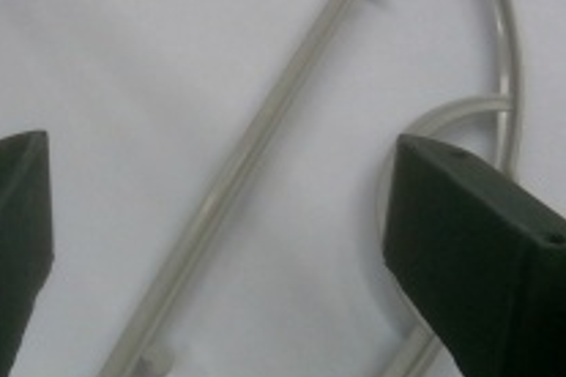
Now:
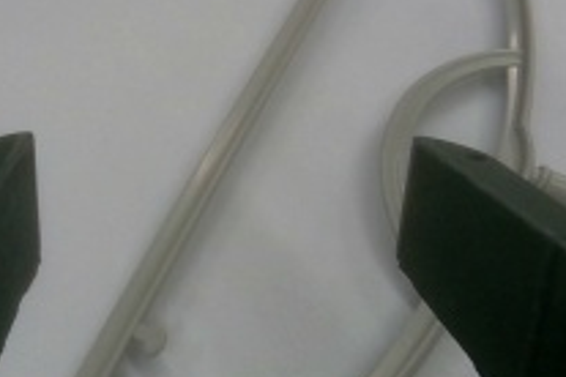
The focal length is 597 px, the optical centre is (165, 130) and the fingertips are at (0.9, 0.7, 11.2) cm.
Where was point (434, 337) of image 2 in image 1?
[423, 365]
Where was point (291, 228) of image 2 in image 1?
[291, 259]
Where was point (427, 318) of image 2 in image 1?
[417, 344]
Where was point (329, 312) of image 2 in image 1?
[326, 340]
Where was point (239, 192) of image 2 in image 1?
[243, 224]
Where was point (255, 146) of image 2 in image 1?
[259, 179]
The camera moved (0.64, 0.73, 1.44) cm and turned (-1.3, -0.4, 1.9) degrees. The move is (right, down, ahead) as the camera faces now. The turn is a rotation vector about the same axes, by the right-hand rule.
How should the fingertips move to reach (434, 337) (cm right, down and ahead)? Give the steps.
Match in image 1: (423, 365)
Lens distortion: small
With the camera's turn undone = (423, 365) rotated by (1.3, 0.4, -1.9) degrees = (433, 342)
Disparity in y = 342 - 337 = 5 px, too small to triangulate
Depth ~ 19.0 cm
Right of the camera = (x - centre x) * depth / focal length = (434 - 165) * 19.0 / 597 = 8.6 cm
Down from the camera = (y - centre y) * depth / focal length = (337 - 130) * 19.0 / 597 = 6.6 cm
From the fingertips = (right, down, depth) - fingertips = (8.6, 6.6, 19.0) - (0.9, 0.7, 11.2) = (7.7, 5.9, 7.8) cm
Is that point where the fingertips would close? no
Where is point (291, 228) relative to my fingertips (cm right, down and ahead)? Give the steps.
Match in image 1: (291, 259)
Lens distortion: small
With the camera's turn undone = (291, 259) rotated by (1.3, 0.4, -1.9) degrees = (299, 241)
Disparity in y = 241 - 228 = 13 px
Pixels from centre = 241 - 130 = 111 px
Depth = (focal length * move down - pixels from centre * move ahead) / disparity = (597 * 0.73 - 111 * 1.44) / 13 = (435.81 - 159.84) / 13 = 275.97 / 13 = 21.2 cm
Right of the camera = (x - centre x) * depth / focal length = (291 - 165) * 21.2 / 597 = 4.5 cm
Down from the camera = (y - centre y) * depth / focal length = (228 - 130) * 21.2 / 597 = 3.5 cm
From the fingertips = (right, down, depth) - fingertips = (4.5, 3.5, 21.2) - (0.9, 0.7, 11.2) = (3.6, 2.8, 10.0) cm
Is that point where the fingertips would close? no
